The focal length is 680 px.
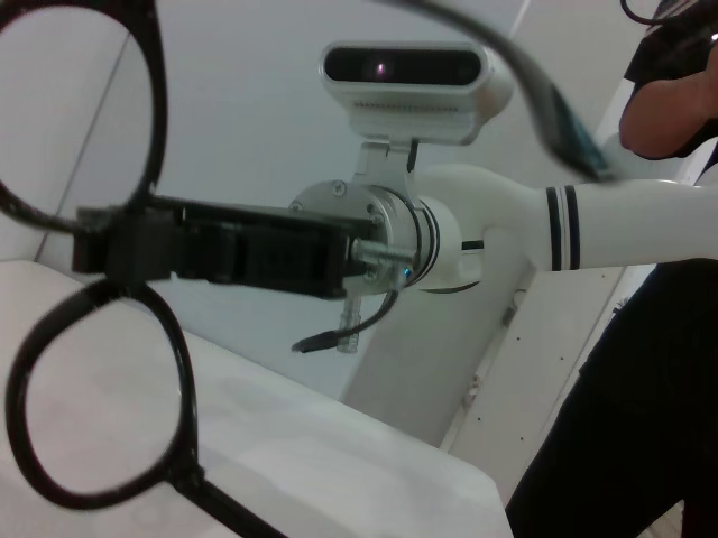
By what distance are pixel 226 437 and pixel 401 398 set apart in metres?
1.385

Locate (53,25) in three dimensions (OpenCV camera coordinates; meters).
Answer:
(-0.277, -0.230, 0.641)

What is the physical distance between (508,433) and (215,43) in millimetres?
1417

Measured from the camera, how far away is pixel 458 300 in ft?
6.196

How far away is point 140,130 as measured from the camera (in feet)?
2.566

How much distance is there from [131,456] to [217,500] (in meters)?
0.066

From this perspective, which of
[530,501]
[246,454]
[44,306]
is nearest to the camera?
[246,454]

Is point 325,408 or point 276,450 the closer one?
point 276,450

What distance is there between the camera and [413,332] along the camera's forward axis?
1886 mm

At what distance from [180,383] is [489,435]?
139.9 cm

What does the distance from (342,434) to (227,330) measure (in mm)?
191

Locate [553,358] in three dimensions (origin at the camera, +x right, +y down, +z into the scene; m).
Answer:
(0.541, 0.231, 1.838)

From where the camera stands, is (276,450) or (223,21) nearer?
(276,450)

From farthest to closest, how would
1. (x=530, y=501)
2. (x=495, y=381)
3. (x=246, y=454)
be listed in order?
(x=495, y=381) → (x=530, y=501) → (x=246, y=454)

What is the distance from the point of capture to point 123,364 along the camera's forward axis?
0.621 m

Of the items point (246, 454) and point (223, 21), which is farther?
point (223, 21)

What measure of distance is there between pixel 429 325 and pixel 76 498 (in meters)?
1.532

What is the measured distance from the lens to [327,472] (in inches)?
23.28

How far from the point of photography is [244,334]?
0.789 metres

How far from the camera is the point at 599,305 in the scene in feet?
5.965

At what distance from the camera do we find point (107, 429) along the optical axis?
495mm

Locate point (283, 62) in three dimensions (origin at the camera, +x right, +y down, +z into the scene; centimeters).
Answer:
(-7.6, -23.4, 76.4)

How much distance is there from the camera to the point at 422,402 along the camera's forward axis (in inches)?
75.85
